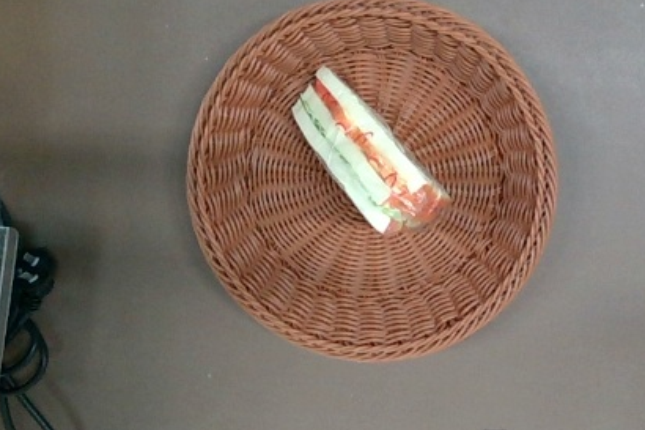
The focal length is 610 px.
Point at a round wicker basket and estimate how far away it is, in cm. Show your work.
Location: (255, 282)
Edge pixels: (187, 177), (556, 177)
Size in the image = 556 − 187 = 369 px
Real size ≈ 29.3 cm
Distance from the camera = focal length × real size ÷ size in the image = 610 × 29.3 ÷ 369 = 48.4 cm
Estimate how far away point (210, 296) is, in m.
0.557
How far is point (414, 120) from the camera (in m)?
0.514
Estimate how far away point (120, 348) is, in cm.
56.6
